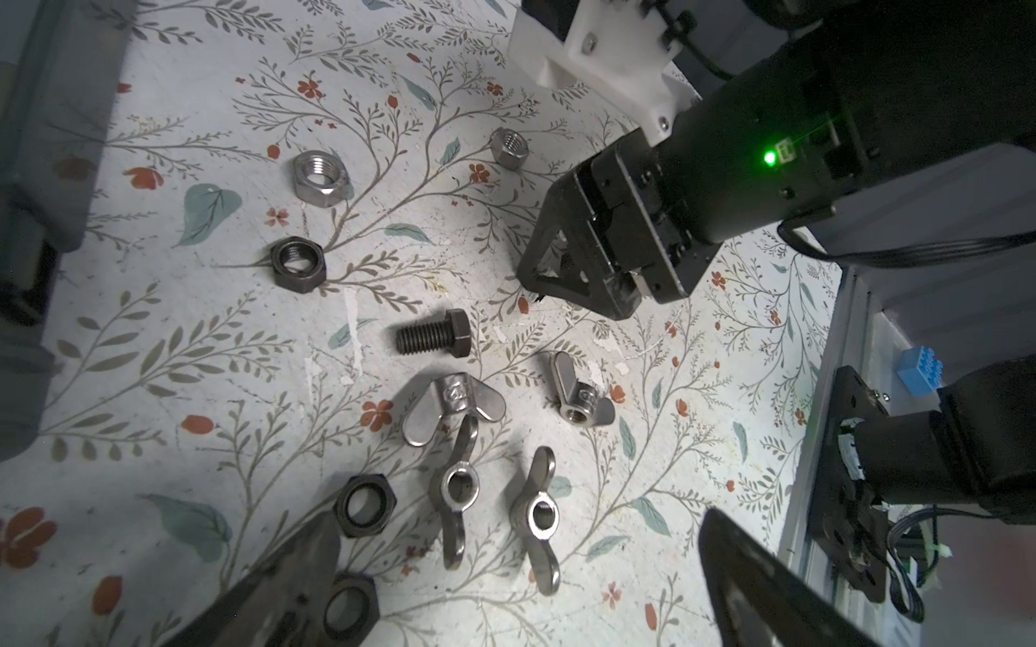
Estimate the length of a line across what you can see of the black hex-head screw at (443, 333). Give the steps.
True size ~ 3.6 cm
Edge pixels: (394, 333), (471, 333)
Size in the image = 471 - 394 = 77 px
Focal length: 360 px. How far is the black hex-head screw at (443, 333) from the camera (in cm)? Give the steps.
Depth = focal length * true size / size in the image = 360 * 3.6 / 77 = 16.8 cm
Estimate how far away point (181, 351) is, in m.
0.141
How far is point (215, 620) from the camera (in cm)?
6.2
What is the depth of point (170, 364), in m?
0.138
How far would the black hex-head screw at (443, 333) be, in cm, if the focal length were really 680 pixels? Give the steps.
Depth = focal length * true size / size in the image = 680 * 3.6 / 77 = 31.8 cm
